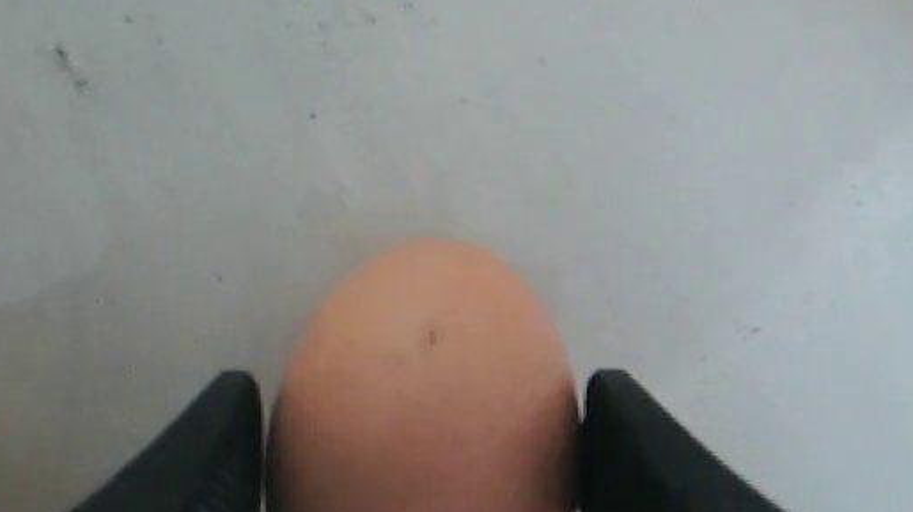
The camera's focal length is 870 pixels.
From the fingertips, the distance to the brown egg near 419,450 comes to 0.6 inches.
